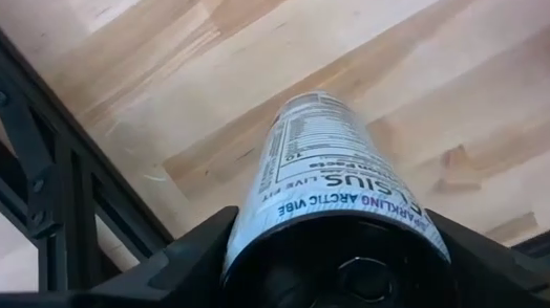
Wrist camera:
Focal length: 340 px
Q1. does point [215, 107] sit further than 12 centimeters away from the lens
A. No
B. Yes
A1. B

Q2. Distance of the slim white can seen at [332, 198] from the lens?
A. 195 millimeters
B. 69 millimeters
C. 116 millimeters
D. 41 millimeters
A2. B

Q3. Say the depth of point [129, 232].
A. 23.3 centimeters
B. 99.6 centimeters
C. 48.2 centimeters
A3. A

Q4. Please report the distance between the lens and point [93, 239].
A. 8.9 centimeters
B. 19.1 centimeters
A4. B

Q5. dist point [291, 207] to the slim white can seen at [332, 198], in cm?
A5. 0.9 centimeters

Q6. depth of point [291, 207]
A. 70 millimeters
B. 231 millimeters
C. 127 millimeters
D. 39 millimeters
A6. A

